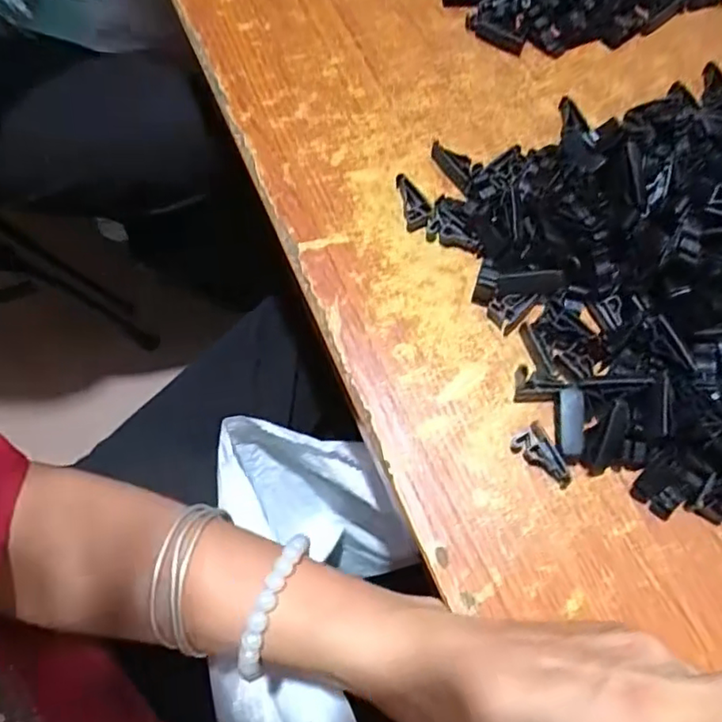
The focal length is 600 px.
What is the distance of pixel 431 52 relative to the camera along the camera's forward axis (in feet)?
1.172

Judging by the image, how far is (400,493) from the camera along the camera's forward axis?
10.84 inches

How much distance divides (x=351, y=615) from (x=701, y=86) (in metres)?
0.342

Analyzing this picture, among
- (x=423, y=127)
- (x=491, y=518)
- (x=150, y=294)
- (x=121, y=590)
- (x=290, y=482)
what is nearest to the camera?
(x=121, y=590)

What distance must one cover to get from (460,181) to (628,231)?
0.296ft

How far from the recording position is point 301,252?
312 mm

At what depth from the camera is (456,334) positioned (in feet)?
0.979

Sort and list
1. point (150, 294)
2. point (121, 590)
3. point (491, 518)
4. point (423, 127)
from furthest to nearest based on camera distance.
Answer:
point (150, 294) → point (423, 127) → point (491, 518) → point (121, 590)

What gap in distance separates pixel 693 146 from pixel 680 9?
129mm

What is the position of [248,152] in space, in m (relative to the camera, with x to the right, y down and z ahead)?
(-0.063, -0.116, 0.333)

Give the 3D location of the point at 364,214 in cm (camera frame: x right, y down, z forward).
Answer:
(0.2, -7.8, 32.1)

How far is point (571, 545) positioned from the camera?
0.871 ft

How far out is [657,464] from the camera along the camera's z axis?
10.53 inches

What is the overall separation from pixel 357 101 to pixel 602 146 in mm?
137

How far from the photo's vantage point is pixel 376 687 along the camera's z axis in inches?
8.35

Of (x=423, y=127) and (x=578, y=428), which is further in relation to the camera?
(x=423, y=127)

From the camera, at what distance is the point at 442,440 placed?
11.03 inches

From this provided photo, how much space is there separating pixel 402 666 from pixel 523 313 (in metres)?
0.168

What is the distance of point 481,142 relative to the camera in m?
0.338

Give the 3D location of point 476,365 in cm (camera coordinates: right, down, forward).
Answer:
(5.6, 0.2, 29.2)

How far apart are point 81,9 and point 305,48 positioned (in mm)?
345

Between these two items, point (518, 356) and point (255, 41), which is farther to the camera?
point (255, 41)

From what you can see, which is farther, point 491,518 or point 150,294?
point 150,294
